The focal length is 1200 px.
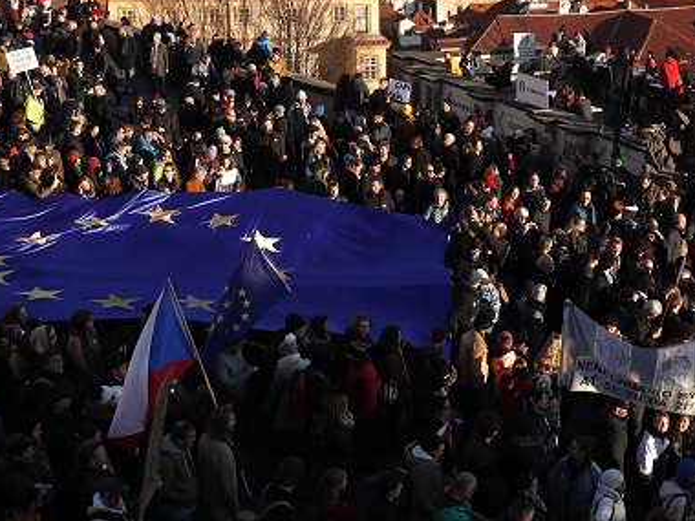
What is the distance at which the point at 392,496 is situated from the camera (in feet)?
24.1

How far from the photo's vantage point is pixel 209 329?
10364mm

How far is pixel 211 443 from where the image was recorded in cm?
794

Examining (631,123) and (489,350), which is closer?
(489,350)

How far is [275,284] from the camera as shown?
1000 centimetres

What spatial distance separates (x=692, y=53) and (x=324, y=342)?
45.8 m

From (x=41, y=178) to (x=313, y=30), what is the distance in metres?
43.3

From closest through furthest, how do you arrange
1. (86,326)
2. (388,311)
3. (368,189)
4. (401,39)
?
1. (86,326)
2. (388,311)
3. (368,189)
4. (401,39)

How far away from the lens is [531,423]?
843cm

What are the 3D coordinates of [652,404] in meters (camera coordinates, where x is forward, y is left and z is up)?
(8.65, -2.22, -1.06)

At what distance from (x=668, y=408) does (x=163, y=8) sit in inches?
2042

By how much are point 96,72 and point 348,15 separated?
4331 cm

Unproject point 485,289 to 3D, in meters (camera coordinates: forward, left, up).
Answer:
(10.92, -1.26, -0.27)

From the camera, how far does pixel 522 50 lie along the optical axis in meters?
24.0

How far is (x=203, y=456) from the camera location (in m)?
7.99

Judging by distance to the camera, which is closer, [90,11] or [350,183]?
[350,183]

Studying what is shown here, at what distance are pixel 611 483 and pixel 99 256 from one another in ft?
21.8

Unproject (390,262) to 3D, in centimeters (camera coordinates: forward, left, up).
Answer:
(1275, -46, -2)

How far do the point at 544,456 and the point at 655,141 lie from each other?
8.73 meters

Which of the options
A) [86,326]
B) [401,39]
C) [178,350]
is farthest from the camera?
[401,39]

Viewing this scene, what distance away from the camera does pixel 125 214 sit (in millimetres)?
13469

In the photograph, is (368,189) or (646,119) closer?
(368,189)

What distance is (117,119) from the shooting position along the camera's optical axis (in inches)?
775
